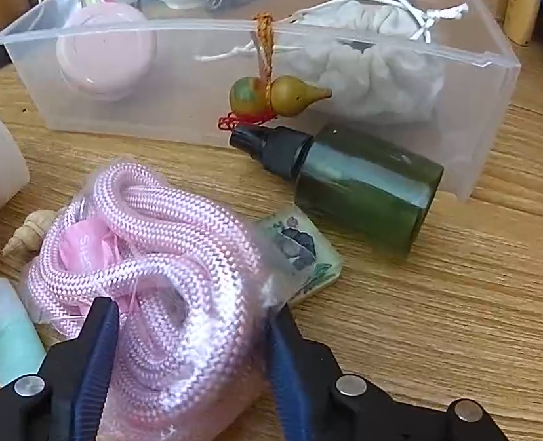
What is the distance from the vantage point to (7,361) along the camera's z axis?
0.122 metres

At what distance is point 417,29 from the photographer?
15.8 cm

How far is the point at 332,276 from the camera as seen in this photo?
156 mm

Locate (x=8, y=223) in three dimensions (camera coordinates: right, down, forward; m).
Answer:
(-0.139, 0.002, 0.183)

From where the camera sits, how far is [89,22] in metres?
0.204

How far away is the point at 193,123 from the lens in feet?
0.659

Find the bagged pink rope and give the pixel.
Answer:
[165,273]

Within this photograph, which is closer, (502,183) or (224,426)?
(224,426)

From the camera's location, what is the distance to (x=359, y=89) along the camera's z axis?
6.31 inches

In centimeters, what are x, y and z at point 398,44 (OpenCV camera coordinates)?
(5.0, -6.4, 13.8)

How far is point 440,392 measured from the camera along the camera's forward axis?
0.436 feet

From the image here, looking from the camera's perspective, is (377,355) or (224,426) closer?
(224,426)

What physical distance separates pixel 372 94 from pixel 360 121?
0.016 metres

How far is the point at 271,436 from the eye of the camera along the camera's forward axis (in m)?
0.125

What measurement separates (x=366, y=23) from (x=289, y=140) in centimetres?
6.4

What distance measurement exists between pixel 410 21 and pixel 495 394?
6.15 inches

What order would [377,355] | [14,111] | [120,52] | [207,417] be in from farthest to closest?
[14,111] → [120,52] → [377,355] → [207,417]

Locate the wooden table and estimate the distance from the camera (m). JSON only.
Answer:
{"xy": [519, 299], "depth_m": 0.155}

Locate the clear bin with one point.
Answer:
(481, 101)

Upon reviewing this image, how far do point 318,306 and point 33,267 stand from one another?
11.5 centimetres
